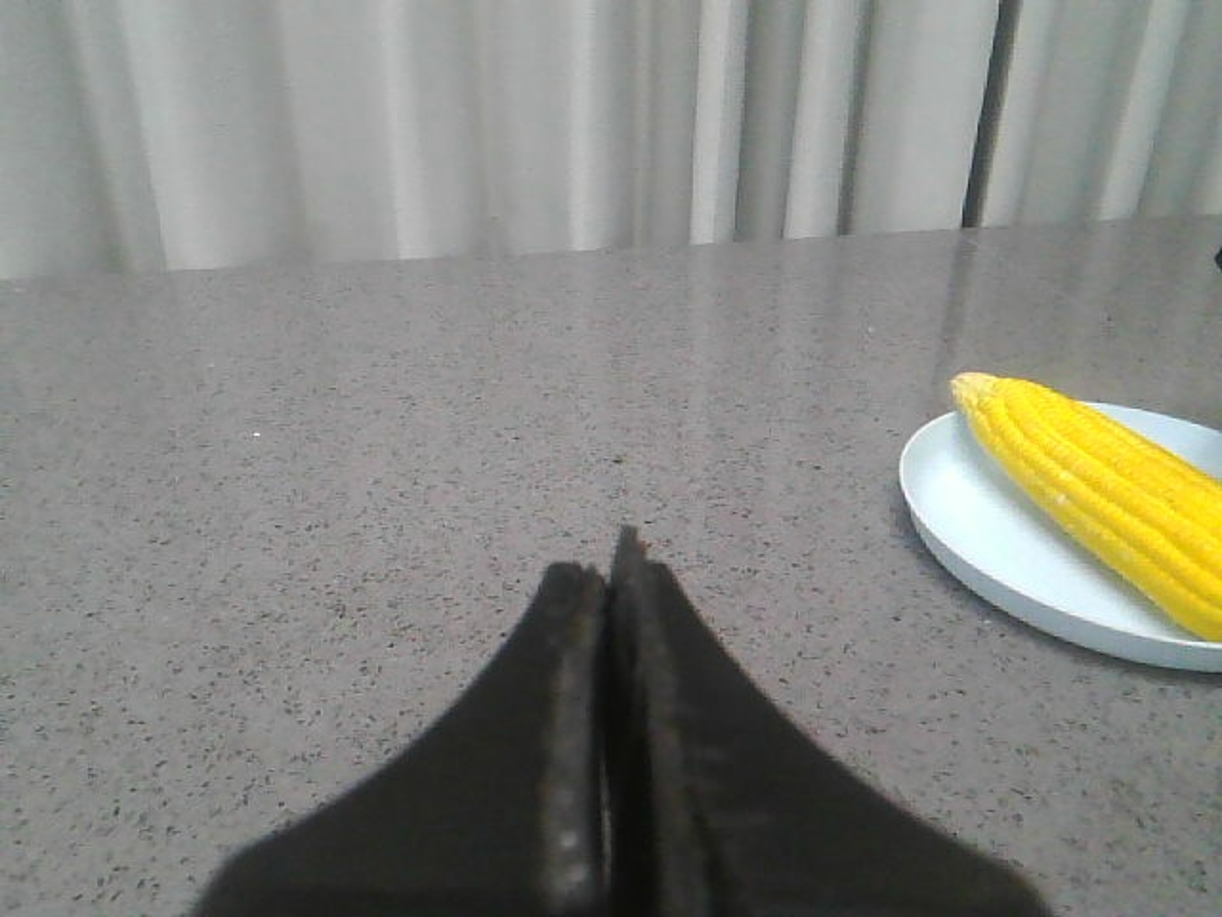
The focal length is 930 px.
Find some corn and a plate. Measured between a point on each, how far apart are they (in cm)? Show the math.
Corn: pixel (1127, 497), depth ≈ 36.3 cm
Plate: pixel (986, 533), depth ≈ 40.2 cm
Difference in the image plane ≈ 4.3 cm
Depth difference = 40.2 − 36.3 = 3.9 cm
Distance = √(difference in the image plane² + depth difference²) = √(4.3² + 3.9²) = 5.8 cm
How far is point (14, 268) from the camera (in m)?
0.706
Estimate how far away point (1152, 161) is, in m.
0.833
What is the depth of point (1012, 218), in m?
0.841
